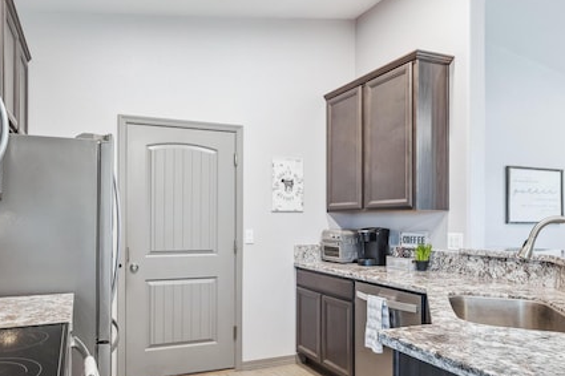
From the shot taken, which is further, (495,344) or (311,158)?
(311,158)

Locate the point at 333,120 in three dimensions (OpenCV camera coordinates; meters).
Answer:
(0.42, -0.58, 3.78)

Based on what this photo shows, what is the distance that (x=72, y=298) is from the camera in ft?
5.95

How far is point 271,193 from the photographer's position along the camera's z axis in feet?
11.9

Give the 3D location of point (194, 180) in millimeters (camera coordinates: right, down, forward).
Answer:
(-718, -61, 3333)

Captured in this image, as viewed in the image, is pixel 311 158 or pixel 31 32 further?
pixel 311 158

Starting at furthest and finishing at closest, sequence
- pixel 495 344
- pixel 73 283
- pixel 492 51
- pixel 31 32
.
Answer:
pixel 492 51 > pixel 31 32 > pixel 73 283 > pixel 495 344

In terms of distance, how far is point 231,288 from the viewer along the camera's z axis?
11.2 ft

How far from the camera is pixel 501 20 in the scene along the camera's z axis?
14.1 ft

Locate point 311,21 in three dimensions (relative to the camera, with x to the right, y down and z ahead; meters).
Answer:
(0.23, -1.46, 3.90)

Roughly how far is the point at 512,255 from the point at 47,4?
3467mm

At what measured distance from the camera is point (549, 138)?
16.1 ft

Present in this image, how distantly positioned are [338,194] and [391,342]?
2.52 meters

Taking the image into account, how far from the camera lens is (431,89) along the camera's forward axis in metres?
3.01

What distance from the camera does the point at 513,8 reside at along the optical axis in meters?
4.12

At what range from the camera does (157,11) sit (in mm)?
3246

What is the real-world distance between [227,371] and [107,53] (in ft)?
8.87

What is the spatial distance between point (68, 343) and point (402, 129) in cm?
252

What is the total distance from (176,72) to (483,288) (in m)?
2.62

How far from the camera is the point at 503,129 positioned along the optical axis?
4.58 m

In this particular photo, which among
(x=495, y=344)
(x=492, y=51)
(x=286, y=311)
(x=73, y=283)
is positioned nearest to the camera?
(x=495, y=344)

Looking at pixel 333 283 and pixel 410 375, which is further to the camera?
pixel 333 283

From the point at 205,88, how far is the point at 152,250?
1393mm
